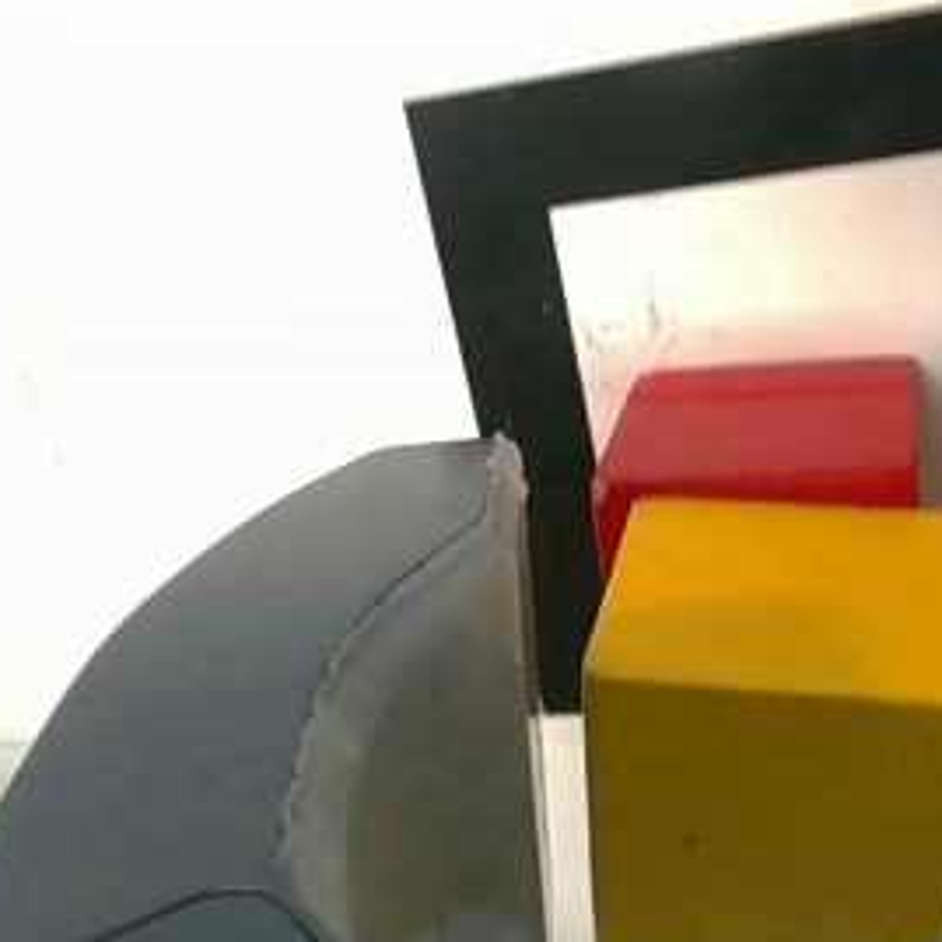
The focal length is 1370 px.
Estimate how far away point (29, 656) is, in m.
0.27
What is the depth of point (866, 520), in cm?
15.7
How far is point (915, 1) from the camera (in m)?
0.17
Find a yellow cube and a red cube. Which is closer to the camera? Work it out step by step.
Yellow cube: at (814, 632), depth ≈ 13.9 cm
Red cube: at (761, 428), depth ≈ 18.1 cm
Depths: 13.9 < 18.1
Closer to the camera: yellow cube
